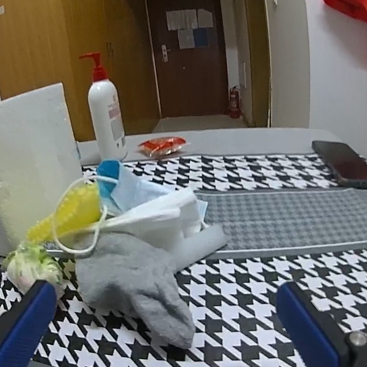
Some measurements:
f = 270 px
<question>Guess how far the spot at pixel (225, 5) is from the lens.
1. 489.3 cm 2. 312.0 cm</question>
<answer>2</answer>
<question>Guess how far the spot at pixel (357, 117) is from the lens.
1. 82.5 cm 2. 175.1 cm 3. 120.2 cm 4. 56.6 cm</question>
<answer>3</answer>
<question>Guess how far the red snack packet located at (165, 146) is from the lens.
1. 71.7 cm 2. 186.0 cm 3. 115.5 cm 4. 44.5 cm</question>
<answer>4</answer>
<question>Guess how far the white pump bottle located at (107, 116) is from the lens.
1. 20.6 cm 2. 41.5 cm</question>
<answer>2</answer>
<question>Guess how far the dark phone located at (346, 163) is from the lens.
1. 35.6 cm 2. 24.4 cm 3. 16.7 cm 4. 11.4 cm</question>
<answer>1</answer>
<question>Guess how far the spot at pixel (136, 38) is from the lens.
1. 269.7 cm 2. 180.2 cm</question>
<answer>1</answer>
